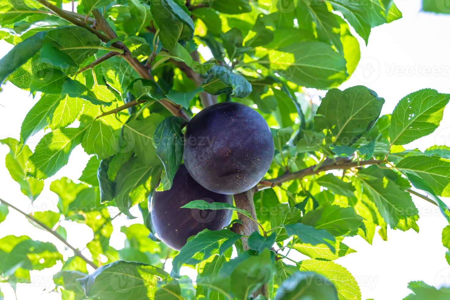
Between the dark purple plum at (228, 148) and the green leaf at (308, 64), what's closest to the camera?
Answer:
dark purple plum
Can you estimate how wide the dark purple plum at (228, 148) actually is, in mm? No need to be exact. Leave out the unit.
Answer:
52
Planning a pinch grasp: is the green leaf at (308, 64) narrower than the 40 millimetres finger gap? (yes/no)
Answer:
Yes
